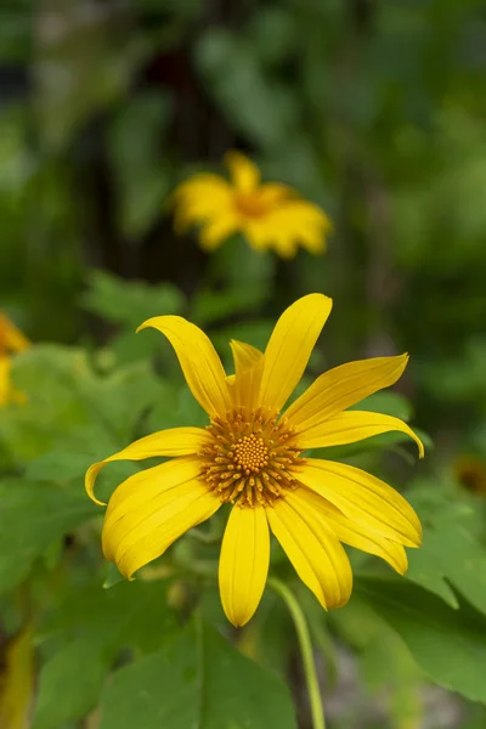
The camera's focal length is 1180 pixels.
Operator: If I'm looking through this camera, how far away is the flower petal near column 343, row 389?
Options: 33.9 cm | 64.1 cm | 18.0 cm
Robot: 33.9 cm
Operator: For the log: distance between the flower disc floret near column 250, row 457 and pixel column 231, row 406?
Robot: 1.7 cm
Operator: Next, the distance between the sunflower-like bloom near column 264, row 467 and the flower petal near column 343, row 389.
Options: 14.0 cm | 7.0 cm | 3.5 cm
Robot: 3.5 cm
